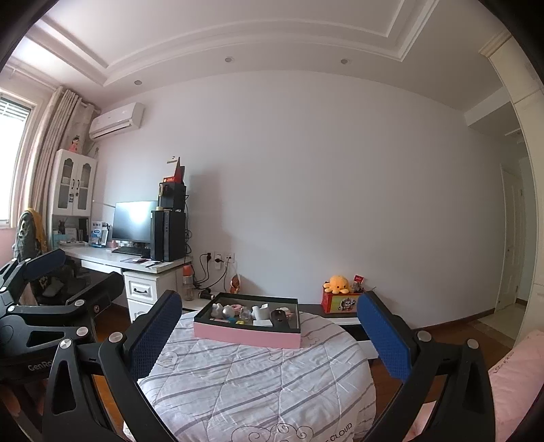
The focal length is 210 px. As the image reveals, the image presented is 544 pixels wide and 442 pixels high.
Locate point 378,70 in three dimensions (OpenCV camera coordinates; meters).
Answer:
(1.060, -1.559, 1.341)

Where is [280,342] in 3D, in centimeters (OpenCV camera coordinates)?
(3.2, 27.2, 47.1)

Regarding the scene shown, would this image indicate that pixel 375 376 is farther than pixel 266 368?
Yes

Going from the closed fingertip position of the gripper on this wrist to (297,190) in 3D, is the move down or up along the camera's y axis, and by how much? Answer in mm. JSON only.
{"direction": "up", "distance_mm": 371}

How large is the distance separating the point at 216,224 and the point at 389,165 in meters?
1.599

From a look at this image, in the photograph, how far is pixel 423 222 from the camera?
5.050ft

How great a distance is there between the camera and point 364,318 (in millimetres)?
104

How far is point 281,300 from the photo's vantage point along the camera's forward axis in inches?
27.68

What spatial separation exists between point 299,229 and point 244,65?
5.472ft

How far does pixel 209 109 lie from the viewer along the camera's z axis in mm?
1695

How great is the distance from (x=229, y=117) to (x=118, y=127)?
1308 millimetres

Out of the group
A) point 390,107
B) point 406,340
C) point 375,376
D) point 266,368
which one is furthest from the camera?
point 390,107

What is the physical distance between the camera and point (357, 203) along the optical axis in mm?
1593

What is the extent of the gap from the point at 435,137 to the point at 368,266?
1.599m

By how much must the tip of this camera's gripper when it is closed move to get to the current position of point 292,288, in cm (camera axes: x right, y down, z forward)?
(19.7, 40.2, 150.3)

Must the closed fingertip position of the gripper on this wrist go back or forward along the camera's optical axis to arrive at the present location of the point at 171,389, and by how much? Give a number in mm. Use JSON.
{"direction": "forward", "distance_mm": 141}

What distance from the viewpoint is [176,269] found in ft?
4.644

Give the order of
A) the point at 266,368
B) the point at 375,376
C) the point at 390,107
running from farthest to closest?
the point at 390,107 > the point at 375,376 > the point at 266,368

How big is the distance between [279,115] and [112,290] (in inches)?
74.36

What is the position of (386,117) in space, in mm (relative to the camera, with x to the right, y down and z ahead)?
(1148, -1116, 1559)

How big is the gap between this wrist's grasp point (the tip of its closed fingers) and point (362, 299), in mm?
58

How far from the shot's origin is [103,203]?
1.797 meters

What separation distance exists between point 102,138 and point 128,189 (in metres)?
0.969

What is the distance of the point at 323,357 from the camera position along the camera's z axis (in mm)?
418

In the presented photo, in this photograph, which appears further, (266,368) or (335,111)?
(335,111)

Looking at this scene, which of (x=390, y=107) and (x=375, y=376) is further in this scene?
(x=390, y=107)

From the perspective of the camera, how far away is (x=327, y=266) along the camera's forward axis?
1611mm
